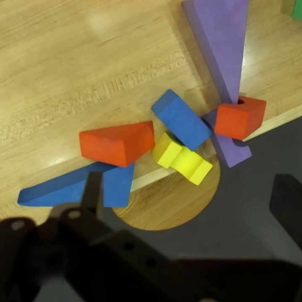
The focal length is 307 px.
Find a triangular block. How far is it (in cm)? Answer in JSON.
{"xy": [116, 144], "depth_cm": 38.4}
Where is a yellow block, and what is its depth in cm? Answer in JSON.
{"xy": [183, 159], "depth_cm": 42.3}
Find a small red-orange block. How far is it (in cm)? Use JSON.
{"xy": [241, 117], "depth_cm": 36.5}
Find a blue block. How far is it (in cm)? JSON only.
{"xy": [181, 119], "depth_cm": 38.9}
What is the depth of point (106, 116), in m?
0.414
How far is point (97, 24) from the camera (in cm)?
36.3
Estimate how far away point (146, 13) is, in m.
0.368
